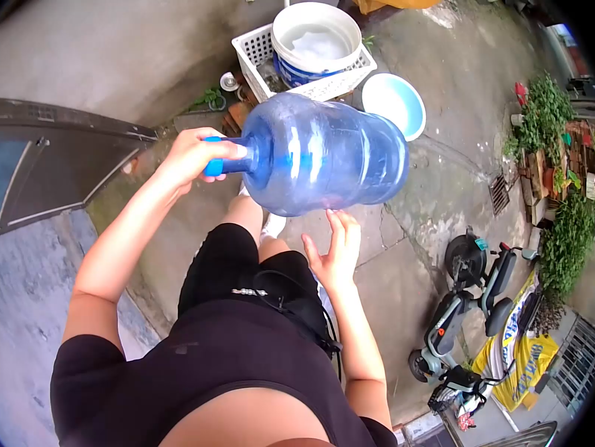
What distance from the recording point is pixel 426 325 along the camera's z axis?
1.801 metres

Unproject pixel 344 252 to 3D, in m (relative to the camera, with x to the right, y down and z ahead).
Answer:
(0.079, 0.047, 0.371)

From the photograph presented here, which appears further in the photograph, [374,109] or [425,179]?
[425,179]

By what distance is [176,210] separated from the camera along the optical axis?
1.324 metres

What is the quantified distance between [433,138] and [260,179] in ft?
5.442

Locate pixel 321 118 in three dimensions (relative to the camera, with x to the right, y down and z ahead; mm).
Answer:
(35, -141, 283)

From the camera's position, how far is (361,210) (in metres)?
1.435

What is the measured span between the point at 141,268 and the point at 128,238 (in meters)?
1.527

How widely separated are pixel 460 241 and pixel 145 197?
209.3 centimetres

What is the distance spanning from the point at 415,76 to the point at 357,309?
67.81 inches

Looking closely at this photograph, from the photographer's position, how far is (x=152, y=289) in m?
1.447

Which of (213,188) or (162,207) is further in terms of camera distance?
(213,188)

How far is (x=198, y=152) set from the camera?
9.51 inches

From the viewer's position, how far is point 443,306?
146.0 cm

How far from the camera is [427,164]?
1429mm

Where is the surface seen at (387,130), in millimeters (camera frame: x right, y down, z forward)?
(168, -171, 373)

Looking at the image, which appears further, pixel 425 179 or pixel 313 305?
pixel 425 179

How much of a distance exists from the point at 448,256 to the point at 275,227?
144.7cm

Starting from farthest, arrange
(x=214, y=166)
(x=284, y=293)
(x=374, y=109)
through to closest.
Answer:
(x=374, y=109), (x=284, y=293), (x=214, y=166)

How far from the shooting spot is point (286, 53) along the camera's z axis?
23.74 inches

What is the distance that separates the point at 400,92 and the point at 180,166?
120.1cm

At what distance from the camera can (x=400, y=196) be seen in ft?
4.775

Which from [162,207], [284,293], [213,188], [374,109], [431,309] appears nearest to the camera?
[162,207]
